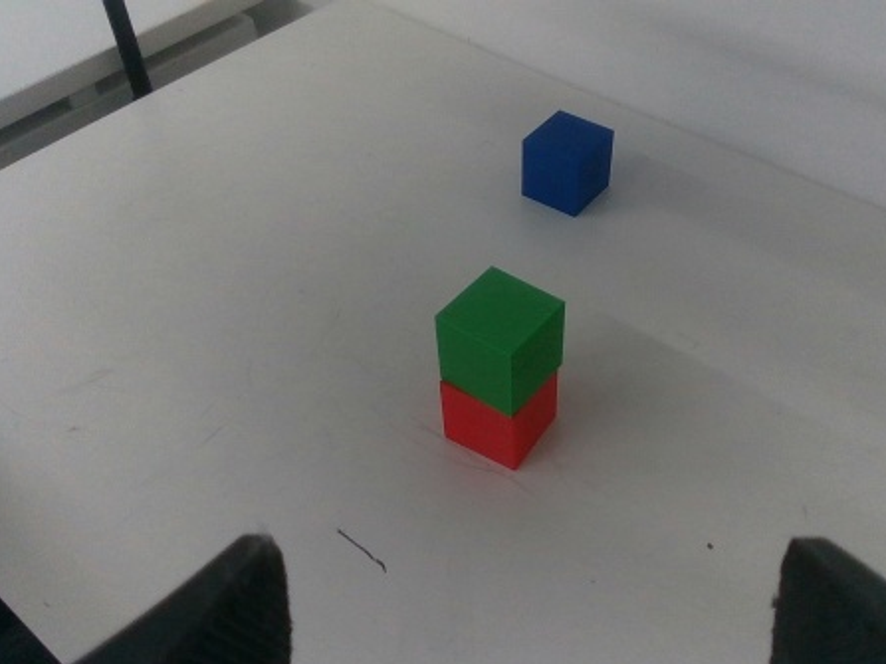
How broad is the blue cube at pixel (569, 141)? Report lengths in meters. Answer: Side to side, the width of the blue cube at pixel (569, 141) is about 0.071 m.
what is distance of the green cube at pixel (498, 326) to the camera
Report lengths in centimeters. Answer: The camera is separated from the green cube at pixel (498, 326) by 46.3 cm.
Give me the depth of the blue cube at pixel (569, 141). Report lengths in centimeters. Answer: The blue cube at pixel (569, 141) is at a depth of 65.9 cm.
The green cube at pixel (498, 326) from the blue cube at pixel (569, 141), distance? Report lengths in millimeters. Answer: The segment joining the green cube at pixel (498, 326) and the blue cube at pixel (569, 141) has a length of 250 mm.
